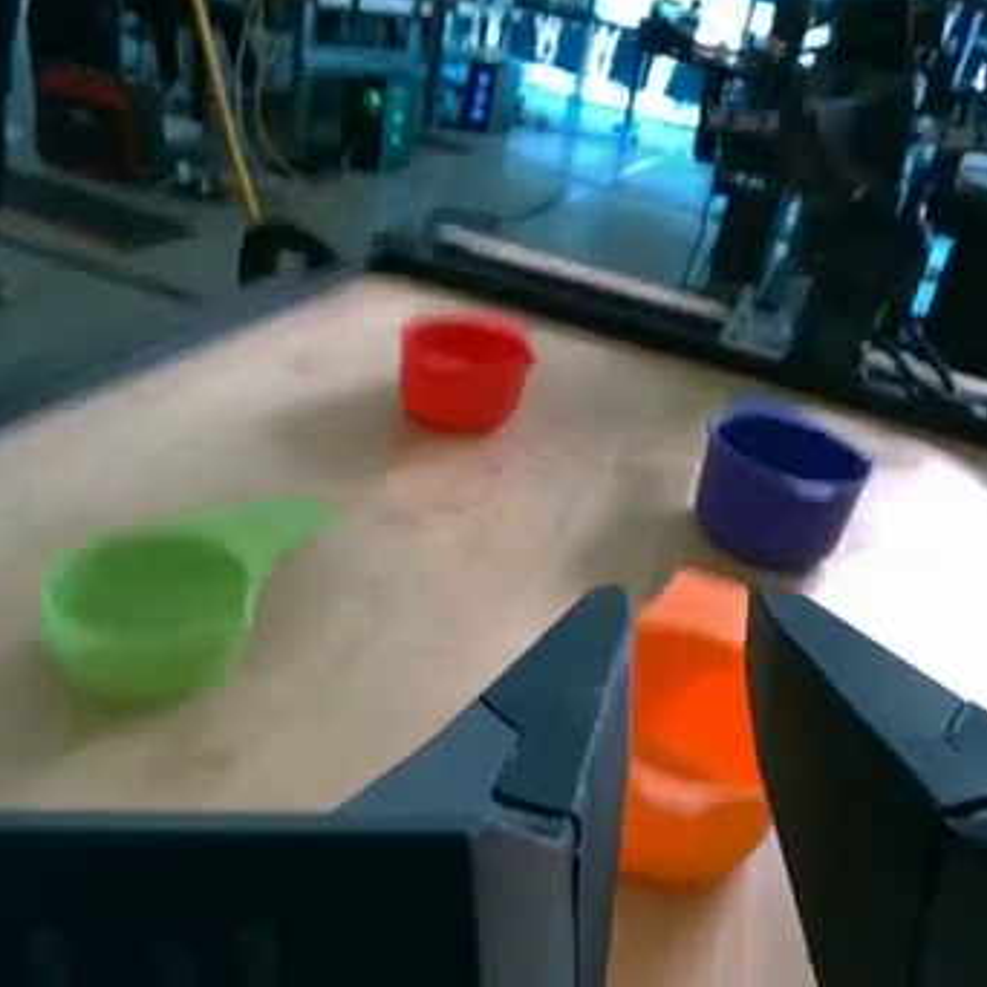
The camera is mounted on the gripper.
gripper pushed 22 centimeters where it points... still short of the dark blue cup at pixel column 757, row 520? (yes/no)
Yes.
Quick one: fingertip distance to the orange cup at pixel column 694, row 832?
Approximately 17.1 centimeters.
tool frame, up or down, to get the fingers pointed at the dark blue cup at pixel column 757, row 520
To aim directly at the dark blue cup at pixel column 757, row 520, the end effector must shift, in its own frame, down.
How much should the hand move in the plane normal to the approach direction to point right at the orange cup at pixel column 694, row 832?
In gripper coordinates, pointing the fingers straight at the orange cup at pixel column 694, row 832 calls for a shift of 1.5 centimeters to the right and 12.6 centimeters down.
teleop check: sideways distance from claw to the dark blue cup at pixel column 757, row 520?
For the dark blue cup at pixel column 757, row 520: 6.3 centimeters to the right.
